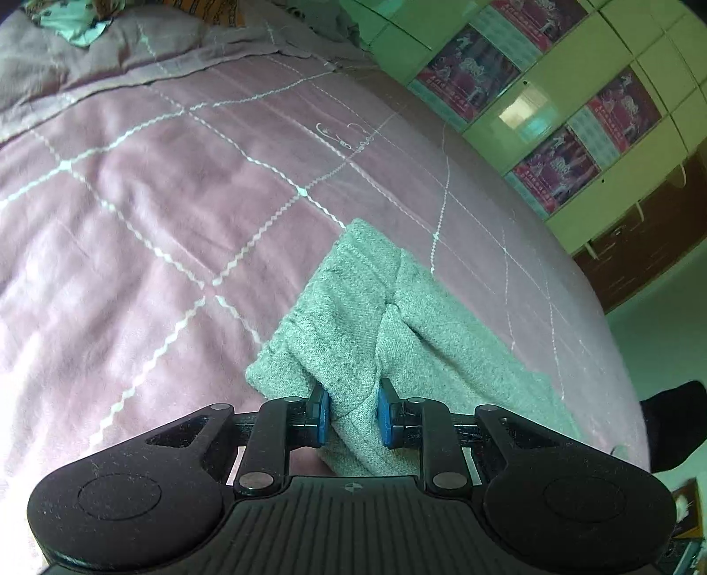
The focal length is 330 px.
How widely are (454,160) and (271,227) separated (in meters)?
0.664

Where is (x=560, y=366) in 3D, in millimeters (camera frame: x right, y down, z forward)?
(353, 108, 497)

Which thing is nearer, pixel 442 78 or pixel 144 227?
pixel 144 227

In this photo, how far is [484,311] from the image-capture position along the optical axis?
1.358 feet

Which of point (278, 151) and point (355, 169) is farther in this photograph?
point (355, 169)

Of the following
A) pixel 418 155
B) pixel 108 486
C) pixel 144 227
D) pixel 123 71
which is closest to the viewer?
pixel 108 486

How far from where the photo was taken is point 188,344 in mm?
163

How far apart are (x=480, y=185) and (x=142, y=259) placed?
79.8cm

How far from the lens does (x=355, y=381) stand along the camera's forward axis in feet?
0.477

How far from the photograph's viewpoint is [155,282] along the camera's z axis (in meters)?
0.168

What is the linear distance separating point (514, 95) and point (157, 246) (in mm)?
2030

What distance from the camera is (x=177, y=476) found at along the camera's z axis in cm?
5.6

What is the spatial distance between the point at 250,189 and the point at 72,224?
15.2 cm

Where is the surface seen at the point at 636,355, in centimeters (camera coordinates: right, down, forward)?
(268.4, 49.6, 233.5)

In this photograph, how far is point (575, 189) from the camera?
175.9cm

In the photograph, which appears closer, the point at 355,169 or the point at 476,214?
the point at 355,169

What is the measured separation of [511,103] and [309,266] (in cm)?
194.0

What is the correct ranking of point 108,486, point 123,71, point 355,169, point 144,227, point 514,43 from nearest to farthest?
point 108,486, point 144,227, point 123,71, point 355,169, point 514,43

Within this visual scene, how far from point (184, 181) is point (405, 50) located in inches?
72.42

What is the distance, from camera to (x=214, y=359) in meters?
0.169

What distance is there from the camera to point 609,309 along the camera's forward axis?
2.702m

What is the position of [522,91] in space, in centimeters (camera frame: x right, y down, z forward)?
(95.8, -121.5, 146.0)

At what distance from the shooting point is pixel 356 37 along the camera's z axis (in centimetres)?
96.5
